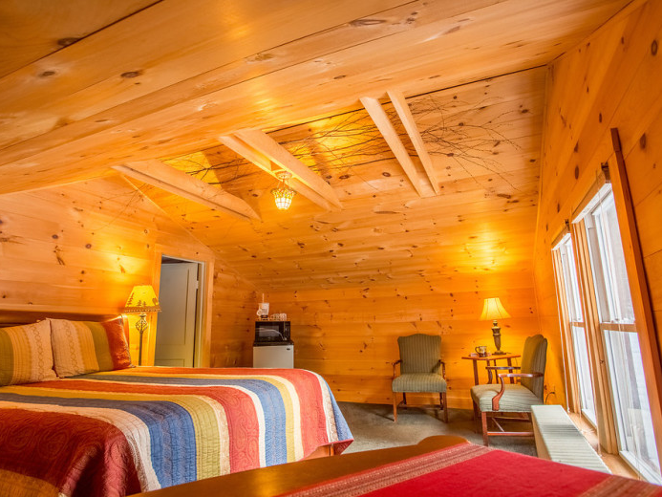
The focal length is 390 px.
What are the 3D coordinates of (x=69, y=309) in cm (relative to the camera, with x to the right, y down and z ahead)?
(-230, 53, 352)

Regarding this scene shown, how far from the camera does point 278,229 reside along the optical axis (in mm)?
4586

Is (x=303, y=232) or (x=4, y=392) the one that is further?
(x=303, y=232)

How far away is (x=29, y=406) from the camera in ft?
5.68

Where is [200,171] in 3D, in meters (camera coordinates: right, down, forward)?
(-1.36, -0.80, 4.11)

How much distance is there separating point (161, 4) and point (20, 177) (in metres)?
1.96

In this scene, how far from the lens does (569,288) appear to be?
9.38 ft

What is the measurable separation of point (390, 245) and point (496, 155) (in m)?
1.59

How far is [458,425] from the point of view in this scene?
3.97 metres

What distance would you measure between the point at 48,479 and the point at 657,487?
1622mm

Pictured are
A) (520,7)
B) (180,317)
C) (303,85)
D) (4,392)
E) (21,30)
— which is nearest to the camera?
(21,30)

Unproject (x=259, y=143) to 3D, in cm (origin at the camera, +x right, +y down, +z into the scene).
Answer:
(-50, -73, 276)

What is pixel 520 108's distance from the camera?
9.27 feet

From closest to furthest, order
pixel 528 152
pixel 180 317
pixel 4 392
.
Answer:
pixel 4 392
pixel 528 152
pixel 180 317

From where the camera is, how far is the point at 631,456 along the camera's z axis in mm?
1727

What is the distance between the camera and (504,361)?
4505 mm

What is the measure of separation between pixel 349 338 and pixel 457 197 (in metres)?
2.61

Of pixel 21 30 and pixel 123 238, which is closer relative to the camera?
pixel 21 30

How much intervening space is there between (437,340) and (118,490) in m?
3.90

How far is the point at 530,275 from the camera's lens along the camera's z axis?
4470 millimetres

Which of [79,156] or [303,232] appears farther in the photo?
[303,232]

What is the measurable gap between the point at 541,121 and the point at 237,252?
3.76m

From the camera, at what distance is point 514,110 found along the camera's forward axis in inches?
112
